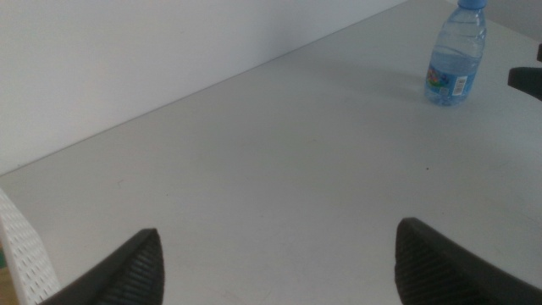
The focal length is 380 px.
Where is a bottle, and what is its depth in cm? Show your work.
Position in the image: (455, 55)
Edges: (436, 43), (481, 59)
Size in pixels = sqrt((481 - 436)^2 + (59 - 43)^2) = 48 px
Physical size: about 6.2 cm
Depth = focal length * physical size / size in pixels = 380 * 6.2 / 48 = 49.1 cm
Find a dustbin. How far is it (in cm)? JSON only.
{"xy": [20, 246], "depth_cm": 36.9}
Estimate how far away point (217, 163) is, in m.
0.540
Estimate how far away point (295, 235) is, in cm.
45.0
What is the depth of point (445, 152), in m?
0.514
